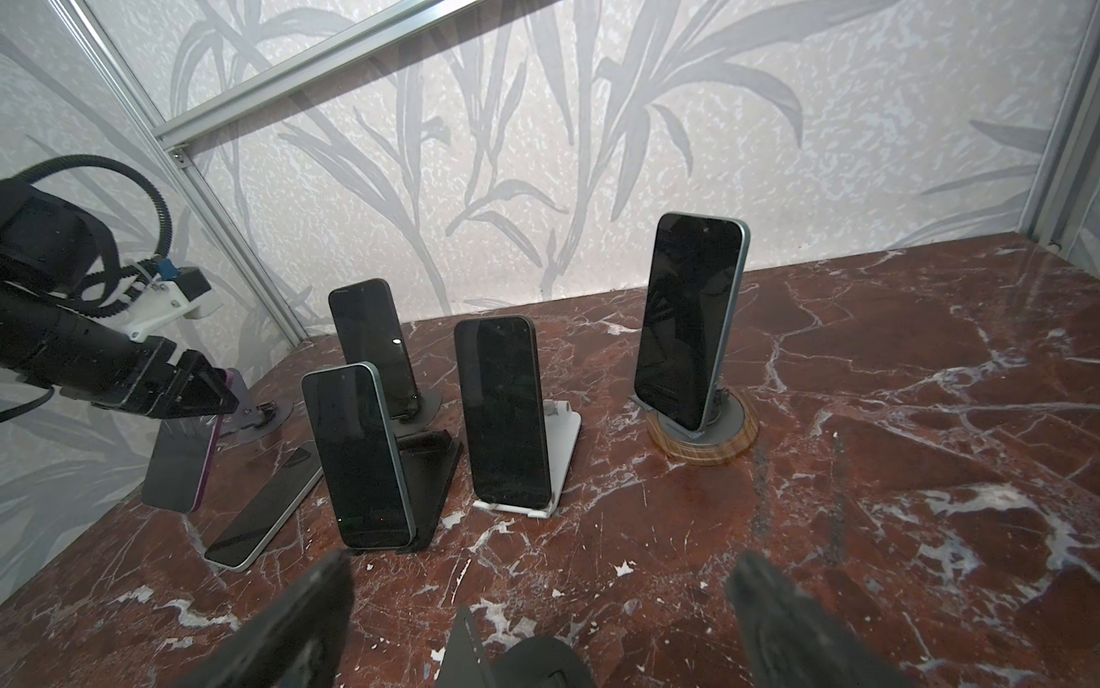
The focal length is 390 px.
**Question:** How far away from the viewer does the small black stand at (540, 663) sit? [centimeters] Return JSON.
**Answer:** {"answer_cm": 24.4}

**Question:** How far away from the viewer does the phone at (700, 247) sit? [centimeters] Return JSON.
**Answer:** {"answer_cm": 26.6}

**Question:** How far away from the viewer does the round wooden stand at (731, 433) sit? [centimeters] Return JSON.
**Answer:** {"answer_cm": 32.2}

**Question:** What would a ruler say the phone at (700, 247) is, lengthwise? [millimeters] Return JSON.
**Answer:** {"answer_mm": 145}

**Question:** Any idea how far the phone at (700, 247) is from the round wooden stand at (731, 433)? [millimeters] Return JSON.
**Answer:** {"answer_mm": 152}

